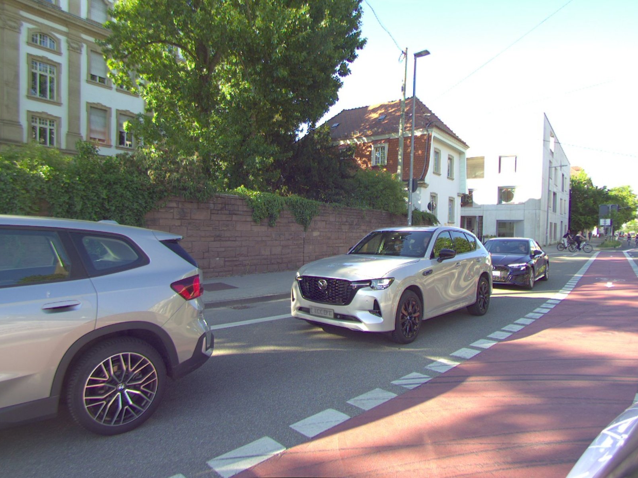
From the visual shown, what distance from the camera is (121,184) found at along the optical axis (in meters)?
9.30

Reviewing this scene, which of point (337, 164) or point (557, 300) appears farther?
point (337, 164)

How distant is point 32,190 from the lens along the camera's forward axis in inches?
321

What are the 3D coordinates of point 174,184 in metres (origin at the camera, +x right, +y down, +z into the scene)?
(-3.87, -1.41, 10.40)

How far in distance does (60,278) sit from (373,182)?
727 inches

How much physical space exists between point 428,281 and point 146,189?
730 cm

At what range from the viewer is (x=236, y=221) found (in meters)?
12.0

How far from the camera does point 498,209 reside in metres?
44.8

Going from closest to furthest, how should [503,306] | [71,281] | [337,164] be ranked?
[71,281], [503,306], [337,164]

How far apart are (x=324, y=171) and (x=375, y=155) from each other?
35.2 ft

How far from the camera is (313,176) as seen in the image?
17595mm

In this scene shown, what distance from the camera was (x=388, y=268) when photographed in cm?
550

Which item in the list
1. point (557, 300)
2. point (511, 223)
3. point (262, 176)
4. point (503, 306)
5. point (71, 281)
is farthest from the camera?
point (511, 223)

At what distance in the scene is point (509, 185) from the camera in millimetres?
44551

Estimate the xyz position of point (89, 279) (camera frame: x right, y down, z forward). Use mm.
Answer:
(-1719, 290, 2874)

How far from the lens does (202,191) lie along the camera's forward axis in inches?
424

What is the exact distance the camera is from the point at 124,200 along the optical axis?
920 centimetres

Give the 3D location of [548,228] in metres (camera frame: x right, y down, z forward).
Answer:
(25.23, -1.15, 45.13)

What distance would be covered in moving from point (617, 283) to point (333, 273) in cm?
1113

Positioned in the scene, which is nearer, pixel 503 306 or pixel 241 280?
pixel 503 306

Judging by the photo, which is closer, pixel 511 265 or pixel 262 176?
pixel 511 265

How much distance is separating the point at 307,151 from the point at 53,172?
10119 mm

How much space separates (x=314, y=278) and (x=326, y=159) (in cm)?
1423
